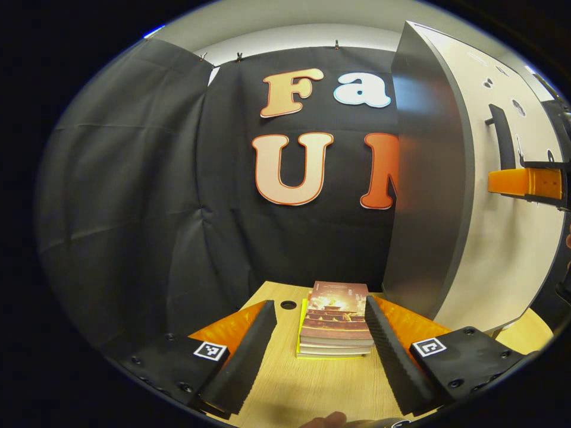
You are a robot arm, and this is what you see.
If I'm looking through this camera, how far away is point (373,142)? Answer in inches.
22.7
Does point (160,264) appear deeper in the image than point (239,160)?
no
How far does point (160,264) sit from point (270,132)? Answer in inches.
29.8
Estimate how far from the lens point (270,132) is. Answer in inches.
28.4
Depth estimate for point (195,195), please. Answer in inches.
30.5
